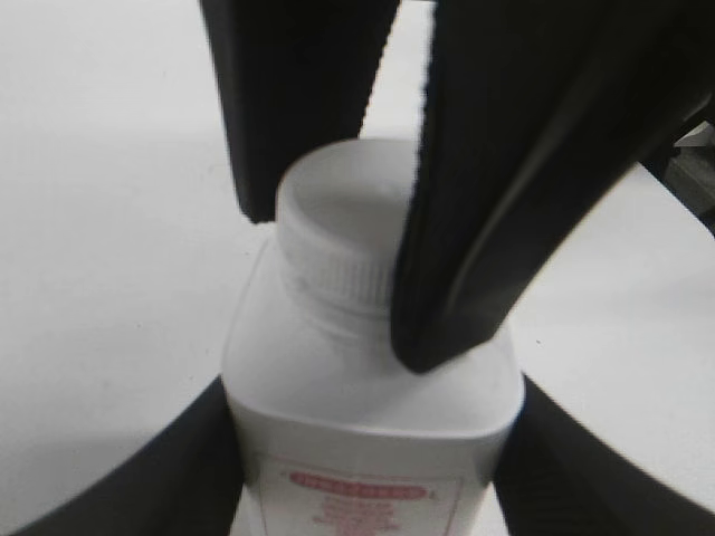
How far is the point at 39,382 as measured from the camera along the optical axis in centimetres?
20.3

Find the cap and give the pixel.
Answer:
(334,228)

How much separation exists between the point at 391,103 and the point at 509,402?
1.033ft

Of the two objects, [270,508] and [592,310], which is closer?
[270,508]

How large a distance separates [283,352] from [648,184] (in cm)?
31.7

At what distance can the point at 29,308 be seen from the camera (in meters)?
0.225

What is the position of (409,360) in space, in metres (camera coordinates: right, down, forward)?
(0.008, 0.017, 0.084)

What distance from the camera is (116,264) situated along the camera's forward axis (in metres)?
0.246

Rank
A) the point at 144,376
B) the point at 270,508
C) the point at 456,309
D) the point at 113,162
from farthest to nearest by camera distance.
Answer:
the point at 113,162, the point at 144,376, the point at 270,508, the point at 456,309

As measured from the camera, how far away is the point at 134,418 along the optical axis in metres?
0.196

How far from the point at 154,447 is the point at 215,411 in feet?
0.043

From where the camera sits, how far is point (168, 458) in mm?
84

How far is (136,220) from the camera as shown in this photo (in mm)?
267

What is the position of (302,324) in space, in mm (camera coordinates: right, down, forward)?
(-9, 13, 92)

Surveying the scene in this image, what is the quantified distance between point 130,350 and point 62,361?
0.024 meters

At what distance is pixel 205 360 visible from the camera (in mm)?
216

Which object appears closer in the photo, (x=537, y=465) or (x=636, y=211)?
(x=537, y=465)

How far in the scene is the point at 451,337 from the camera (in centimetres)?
8.0
